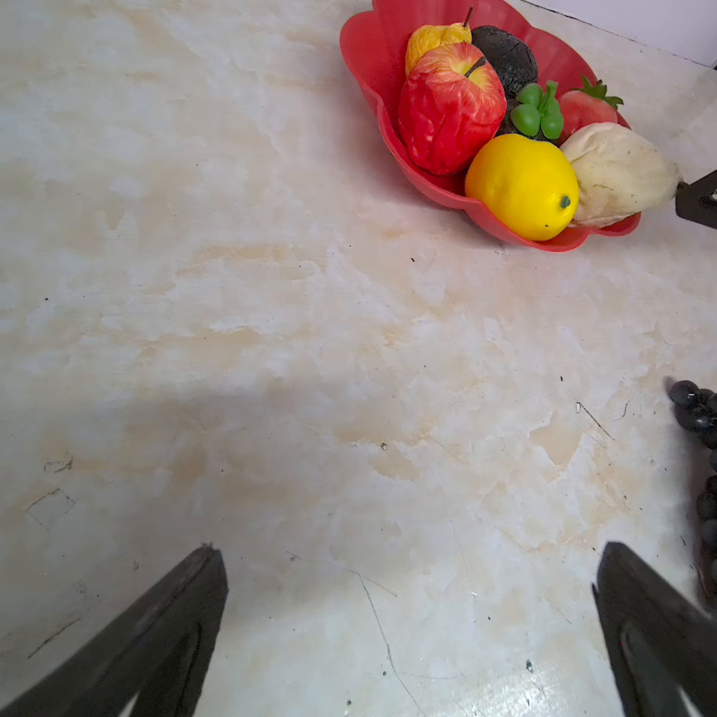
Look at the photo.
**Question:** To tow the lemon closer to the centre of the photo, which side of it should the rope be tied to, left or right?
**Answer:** left

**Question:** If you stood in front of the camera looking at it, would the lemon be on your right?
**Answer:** no

